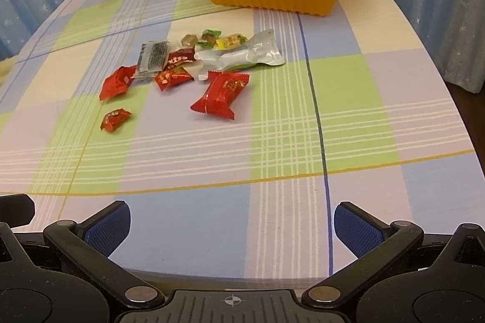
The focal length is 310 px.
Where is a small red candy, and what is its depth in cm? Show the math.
Position in the image: (115, 119)
Opposite edges: (101, 130), (125, 110)
Apparent span = √((125 − 101)² + (130 − 110)²) = 31 px
Physical span ≈ 4.1 cm
Distance = focal length × physical span ÷ apparent span = 310 × 4.1 ÷ 31 = 41.0 cm
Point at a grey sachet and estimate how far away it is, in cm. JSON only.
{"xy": [153, 56], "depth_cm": 44.1}
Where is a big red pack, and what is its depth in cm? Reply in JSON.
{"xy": [221, 95], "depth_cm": 34.4}
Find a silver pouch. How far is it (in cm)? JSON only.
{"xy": [246, 54], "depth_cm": 39.7}
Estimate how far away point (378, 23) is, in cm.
42.1
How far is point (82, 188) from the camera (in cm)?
33.7
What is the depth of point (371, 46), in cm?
39.1
